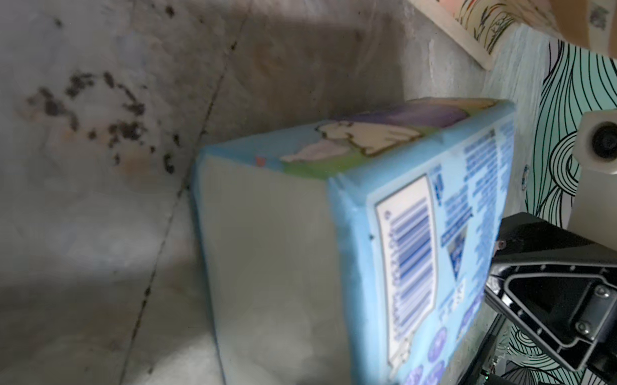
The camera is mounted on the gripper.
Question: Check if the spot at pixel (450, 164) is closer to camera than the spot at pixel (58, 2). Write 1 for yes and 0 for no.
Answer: 0

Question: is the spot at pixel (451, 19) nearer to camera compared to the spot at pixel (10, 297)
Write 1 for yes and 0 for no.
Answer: 0

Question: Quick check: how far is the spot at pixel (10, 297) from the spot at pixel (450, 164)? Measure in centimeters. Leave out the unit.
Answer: 10.8

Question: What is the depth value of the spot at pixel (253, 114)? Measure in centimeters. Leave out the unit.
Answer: 11.3

